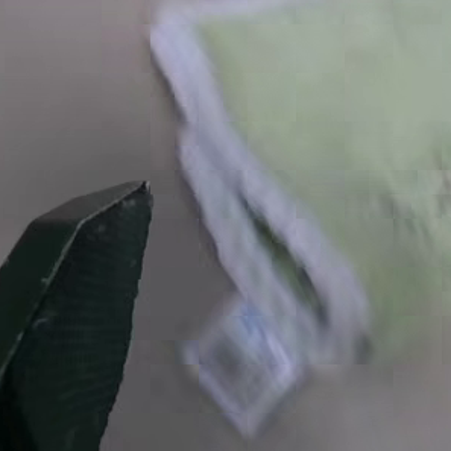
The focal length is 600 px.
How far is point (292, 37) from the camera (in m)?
0.21
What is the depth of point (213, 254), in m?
0.16
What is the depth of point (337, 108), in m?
0.20
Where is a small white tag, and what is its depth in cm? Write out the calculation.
Pixel: (240, 359)
Edge pixels: (209, 326), (278, 404)
Size in the image = sqrt((278 - 209)^2 + (404 - 326)^2) = 104 px
Actual size ≈ 2.6 cm
Distance = focal length * actual size / size in the image = 600 * 2.6 / 104 = 15.0 cm
